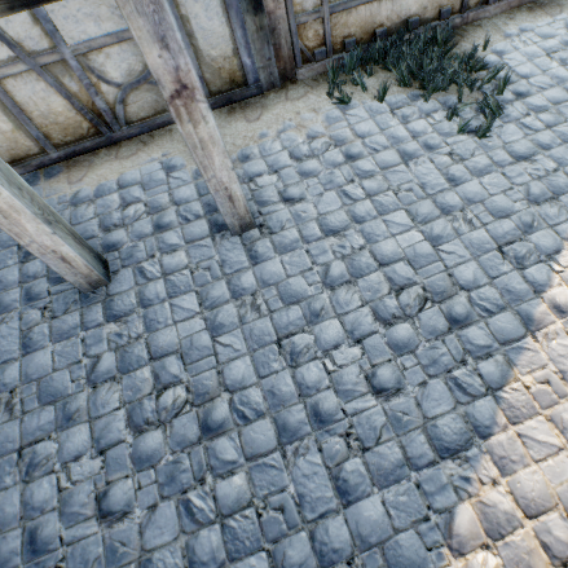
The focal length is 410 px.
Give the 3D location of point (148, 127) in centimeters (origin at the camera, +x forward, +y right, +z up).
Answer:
(478, -149, 176)

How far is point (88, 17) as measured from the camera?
3.81 metres

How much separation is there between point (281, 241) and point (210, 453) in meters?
1.81

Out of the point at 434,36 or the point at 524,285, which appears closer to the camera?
the point at 524,285

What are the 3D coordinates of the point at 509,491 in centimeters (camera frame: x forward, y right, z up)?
(250, 142, -130)

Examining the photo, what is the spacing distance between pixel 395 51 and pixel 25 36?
11.4 feet

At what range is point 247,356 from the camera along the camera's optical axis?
3290mm

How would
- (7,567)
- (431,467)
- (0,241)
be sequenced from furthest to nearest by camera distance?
(0,241)
(7,567)
(431,467)

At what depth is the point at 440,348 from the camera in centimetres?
301

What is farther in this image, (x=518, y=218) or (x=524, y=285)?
(x=518, y=218)

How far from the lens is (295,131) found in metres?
4.46

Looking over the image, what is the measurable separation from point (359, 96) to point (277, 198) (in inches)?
65.8

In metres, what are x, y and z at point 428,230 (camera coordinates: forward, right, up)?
(3.53, 1.30, 0.47)

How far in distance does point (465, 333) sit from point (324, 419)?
1.24 meters

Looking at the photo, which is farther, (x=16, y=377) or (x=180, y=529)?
(x=16, y=377)

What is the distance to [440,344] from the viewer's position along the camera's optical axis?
9.93 feet

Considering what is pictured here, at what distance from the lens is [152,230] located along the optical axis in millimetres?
4110

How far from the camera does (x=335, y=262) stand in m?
3.56

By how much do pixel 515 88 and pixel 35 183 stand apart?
530cm

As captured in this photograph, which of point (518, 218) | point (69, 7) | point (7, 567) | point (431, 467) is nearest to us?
point (431, 467)

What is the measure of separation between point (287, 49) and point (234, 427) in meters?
3.97

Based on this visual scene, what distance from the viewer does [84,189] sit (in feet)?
15.0

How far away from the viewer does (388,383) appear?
2968 millimetres
